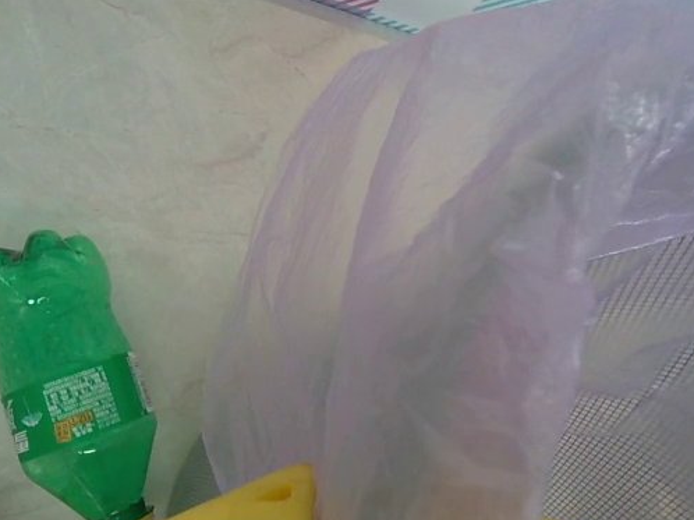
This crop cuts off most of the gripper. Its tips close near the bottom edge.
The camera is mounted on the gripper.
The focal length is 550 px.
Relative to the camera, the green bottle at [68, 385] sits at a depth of 9.5 in.
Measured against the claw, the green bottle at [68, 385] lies left.
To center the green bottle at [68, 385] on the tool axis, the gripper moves 4.8 in left and 2.8 in down.
